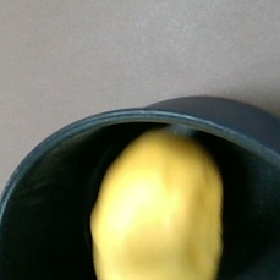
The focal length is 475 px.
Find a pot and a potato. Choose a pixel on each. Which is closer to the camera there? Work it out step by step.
Pot: at (27, 246), depth ≈ 24.2 cm
Potato: at (158, 224), depth ≈ 19.7 cm
Depths: 19.7 < 24.2
Closer: potato
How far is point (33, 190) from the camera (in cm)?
23.6
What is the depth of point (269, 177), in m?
0.245
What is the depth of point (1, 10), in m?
0.302
